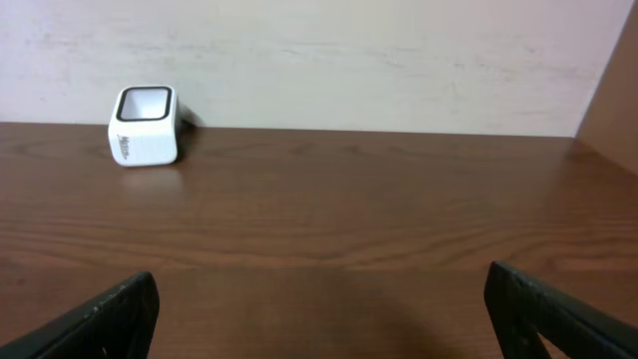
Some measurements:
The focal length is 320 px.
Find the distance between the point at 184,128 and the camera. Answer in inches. 24 inches
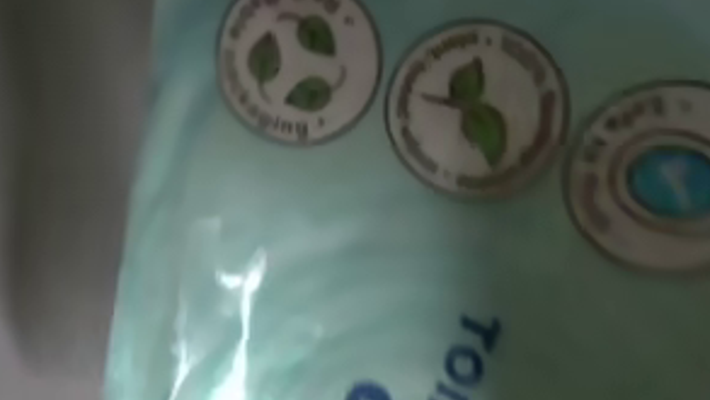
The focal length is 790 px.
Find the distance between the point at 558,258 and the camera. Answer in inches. 3 inches
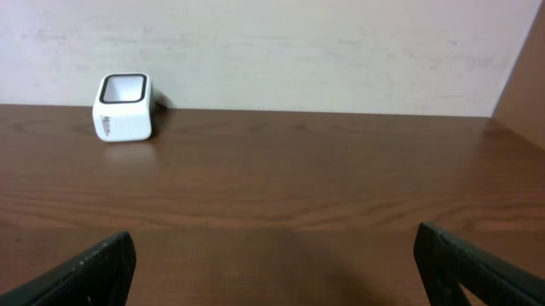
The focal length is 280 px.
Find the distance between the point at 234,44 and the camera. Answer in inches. 21 inches
